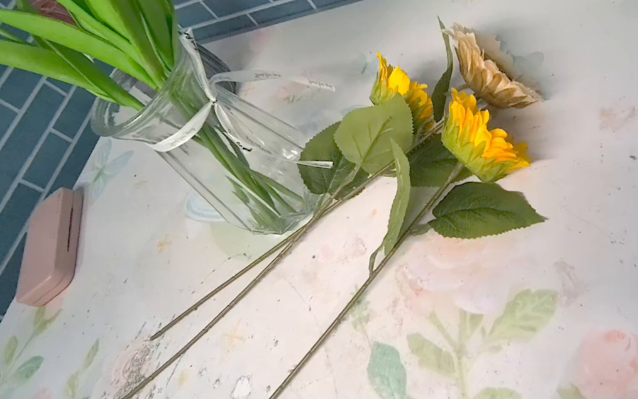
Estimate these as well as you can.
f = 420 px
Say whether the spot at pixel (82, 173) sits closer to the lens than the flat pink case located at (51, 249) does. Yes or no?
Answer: no
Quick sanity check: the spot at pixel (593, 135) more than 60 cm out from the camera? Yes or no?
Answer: no
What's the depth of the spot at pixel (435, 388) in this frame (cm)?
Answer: approximately 30.8 cm
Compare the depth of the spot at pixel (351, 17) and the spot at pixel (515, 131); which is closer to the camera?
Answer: the spot at pixel (515, 131)
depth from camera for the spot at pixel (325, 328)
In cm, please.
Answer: approximately 38.9 cm
